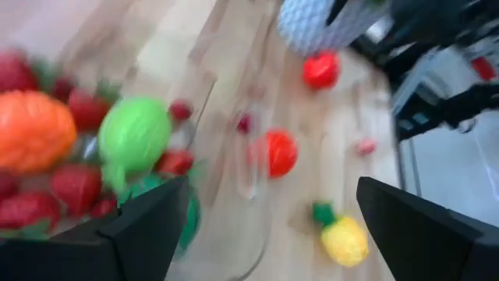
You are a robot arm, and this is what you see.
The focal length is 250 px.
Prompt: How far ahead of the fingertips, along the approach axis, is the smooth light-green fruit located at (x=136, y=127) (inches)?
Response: 3.3 in

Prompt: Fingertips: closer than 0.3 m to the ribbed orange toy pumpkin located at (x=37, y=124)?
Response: yes

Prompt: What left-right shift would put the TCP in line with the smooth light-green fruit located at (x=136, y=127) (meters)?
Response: 0.097 m left

